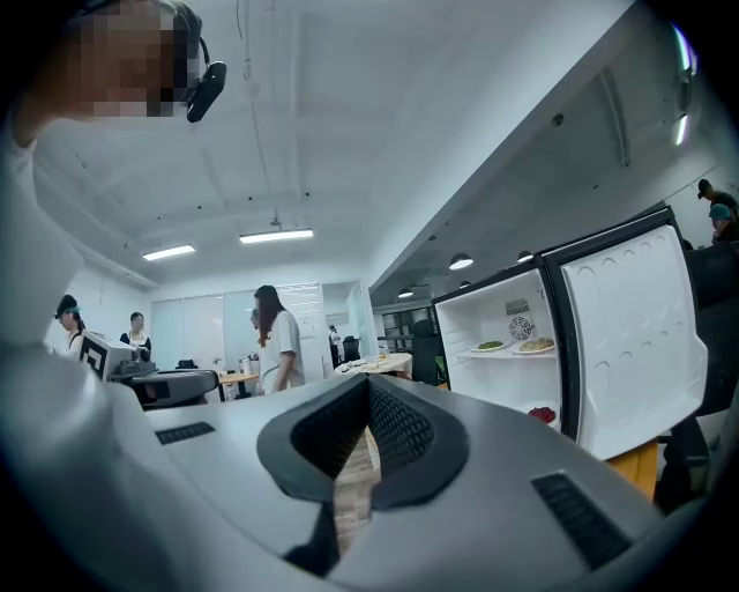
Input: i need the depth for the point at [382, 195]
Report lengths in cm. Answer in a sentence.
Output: That's 281 cm.
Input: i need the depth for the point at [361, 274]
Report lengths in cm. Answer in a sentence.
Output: That's 420 cm.
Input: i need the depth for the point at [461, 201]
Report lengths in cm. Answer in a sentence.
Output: That's 143 cm.
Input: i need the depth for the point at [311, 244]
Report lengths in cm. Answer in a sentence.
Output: That's 401 cm.
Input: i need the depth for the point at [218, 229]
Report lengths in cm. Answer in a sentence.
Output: That's 303 cm.
